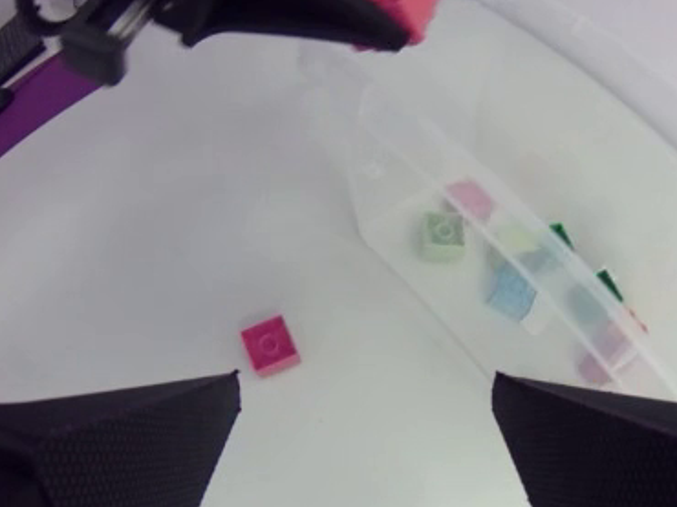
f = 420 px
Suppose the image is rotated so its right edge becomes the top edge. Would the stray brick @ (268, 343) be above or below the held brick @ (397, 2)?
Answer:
below
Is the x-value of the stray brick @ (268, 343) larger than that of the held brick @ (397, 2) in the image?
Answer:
no
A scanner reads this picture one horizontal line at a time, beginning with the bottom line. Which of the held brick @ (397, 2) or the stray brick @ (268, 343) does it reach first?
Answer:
the stray brick
